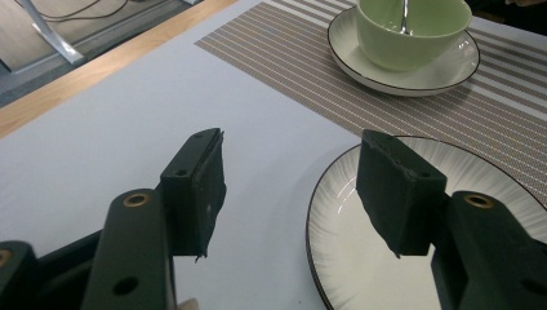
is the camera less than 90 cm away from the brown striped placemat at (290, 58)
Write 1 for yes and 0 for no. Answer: 1
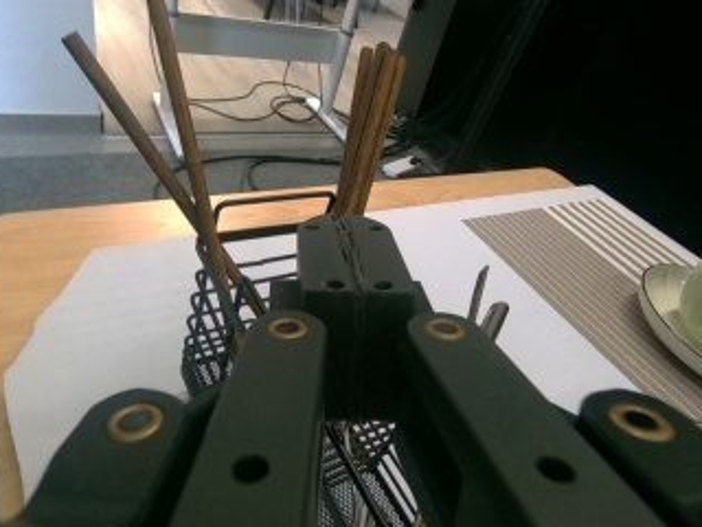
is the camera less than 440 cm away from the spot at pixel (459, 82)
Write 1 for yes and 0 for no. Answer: 1
